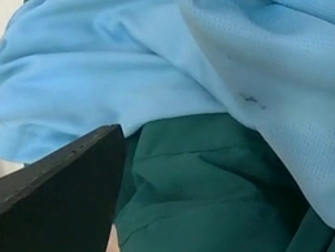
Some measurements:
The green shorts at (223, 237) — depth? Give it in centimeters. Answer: 24.5 cm
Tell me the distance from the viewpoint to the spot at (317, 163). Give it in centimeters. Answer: 20.4 cm
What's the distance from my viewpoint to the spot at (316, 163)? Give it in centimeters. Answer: 20.5 cm
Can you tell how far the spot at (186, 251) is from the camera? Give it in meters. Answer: 0.251 m
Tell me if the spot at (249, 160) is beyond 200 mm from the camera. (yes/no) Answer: yes
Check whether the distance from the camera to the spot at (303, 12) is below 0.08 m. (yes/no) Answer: no
